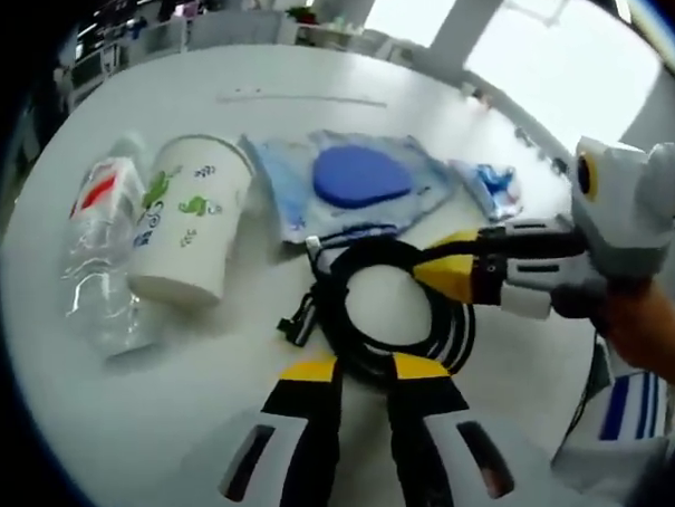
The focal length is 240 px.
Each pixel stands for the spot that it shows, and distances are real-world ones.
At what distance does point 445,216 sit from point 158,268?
0.245 meters

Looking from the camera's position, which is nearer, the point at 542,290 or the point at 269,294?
the point at 542,290

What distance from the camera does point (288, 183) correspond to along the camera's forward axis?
0.572ft

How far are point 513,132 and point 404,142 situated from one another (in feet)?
3.818

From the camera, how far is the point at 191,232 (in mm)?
91

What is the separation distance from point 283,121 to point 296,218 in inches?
6.73

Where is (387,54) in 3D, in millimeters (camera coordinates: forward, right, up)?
(2000, 520, 2342)

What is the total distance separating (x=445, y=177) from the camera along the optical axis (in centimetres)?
23.9

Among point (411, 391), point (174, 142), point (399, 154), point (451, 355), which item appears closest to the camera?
point (411, 391)

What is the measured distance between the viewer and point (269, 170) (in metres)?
0.162

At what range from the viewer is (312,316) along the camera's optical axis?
0.133 metres

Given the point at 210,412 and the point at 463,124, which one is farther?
the point at 463,124

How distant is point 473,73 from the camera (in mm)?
1677

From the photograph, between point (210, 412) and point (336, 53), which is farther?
point (336, 53)

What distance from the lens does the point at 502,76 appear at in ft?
4.646

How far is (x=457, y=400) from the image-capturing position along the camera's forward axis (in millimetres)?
69

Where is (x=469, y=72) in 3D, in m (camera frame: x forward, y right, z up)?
(1.713, 1.374, 2.005)

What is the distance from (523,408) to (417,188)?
245mm

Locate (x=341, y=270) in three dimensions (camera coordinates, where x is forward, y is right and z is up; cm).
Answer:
(15.4, 0.3, -1.1)

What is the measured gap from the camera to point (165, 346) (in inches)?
4.06

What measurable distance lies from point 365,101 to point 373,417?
444mm

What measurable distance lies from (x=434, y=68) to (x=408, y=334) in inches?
124.29

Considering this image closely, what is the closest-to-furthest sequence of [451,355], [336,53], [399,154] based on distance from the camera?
[451,355] → [399,154] → [336,53]
